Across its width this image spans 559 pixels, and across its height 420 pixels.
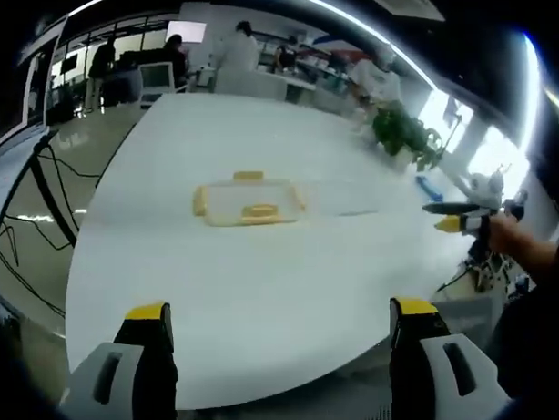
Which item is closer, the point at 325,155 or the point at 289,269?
the point at 289,269

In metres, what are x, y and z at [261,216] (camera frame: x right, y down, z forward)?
(-0.029, 0.010, 0.317)

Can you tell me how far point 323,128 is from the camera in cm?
86.5

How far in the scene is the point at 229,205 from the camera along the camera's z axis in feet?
1.10

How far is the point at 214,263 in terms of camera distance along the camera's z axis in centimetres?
25.0

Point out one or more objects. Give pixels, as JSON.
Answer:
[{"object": "container", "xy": [246, 202]}]

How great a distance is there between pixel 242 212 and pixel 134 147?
388mm

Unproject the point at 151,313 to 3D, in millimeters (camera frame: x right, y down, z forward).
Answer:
(-69, 55, 75)

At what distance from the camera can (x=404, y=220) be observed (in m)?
0.47

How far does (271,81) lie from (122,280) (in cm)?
119.1

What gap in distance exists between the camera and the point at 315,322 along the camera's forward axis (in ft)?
0.73

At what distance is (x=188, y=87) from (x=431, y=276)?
2.71 metres

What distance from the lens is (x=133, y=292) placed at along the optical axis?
0.589ft

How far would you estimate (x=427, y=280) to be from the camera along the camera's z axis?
0.32 meters

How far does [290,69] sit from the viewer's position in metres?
3.33

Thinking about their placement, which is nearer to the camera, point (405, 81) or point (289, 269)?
point (289, 269)

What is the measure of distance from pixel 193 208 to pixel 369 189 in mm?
469

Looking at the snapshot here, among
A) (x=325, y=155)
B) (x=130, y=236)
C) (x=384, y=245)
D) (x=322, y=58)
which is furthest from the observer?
(x=322, y=58)
